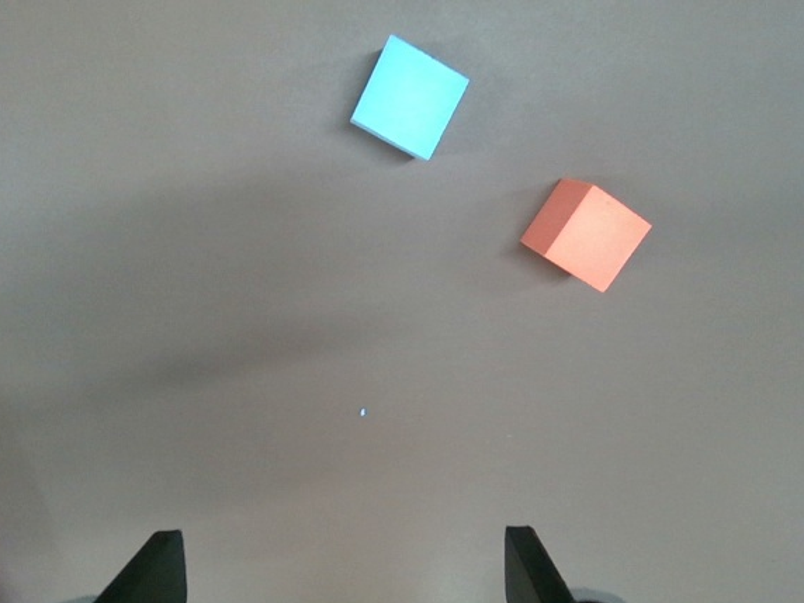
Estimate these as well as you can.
Prompt: How far left or right should I steer the arm to line up with the orange cube located at (582, 231)?
Response: 16.4 cm to the right

Prompt: Operator check: the light blue cube located at (411, 97) left or right of TCP?
Response: right

Prompt: you need to point at the light blue cube located at (411, 97) - up or down in your camera picture?
Response: up

